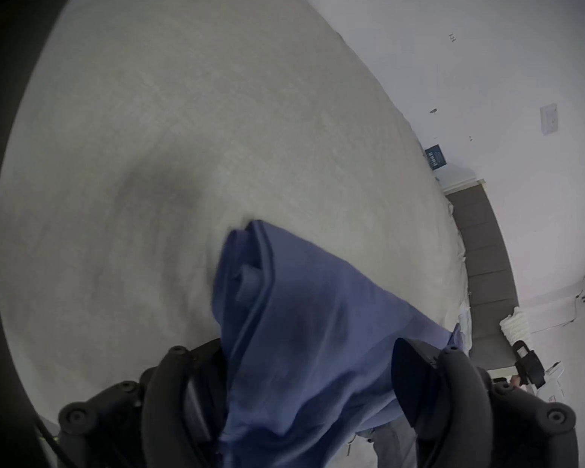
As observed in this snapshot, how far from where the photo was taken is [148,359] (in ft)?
0.22

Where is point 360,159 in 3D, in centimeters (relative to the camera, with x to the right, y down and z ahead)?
(8.8, -10.0, 26.2)

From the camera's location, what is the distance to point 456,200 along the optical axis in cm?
109.2

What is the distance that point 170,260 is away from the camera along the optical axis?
88mm

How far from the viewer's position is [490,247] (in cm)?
79.3

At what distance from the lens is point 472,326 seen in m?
0.68

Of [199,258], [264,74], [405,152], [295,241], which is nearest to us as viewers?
[199,258]

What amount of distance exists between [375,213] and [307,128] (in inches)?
5.25

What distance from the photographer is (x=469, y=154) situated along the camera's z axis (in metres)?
0.97

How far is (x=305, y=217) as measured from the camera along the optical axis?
0.525ft

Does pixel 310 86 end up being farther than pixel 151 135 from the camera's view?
Yes

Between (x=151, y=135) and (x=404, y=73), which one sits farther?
(x=404, y=73)

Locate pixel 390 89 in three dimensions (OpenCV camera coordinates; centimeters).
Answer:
(47.0, -75.6, 85.3)

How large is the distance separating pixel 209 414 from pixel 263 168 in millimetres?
142

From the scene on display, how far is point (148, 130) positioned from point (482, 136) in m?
1.51

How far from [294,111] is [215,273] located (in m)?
0.17

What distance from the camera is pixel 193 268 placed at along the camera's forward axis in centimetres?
9.5

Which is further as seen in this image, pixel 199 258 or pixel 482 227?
pixel 482 227

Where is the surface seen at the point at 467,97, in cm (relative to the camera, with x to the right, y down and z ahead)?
(88.3, -75.0, 71.0)

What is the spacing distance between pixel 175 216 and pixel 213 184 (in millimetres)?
29

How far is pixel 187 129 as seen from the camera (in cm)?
10.7

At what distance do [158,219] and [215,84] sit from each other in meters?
0.11

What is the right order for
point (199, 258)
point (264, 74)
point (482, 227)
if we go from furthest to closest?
1. point (482, 227)
2. point (264, 74)
3. point (199, 258)
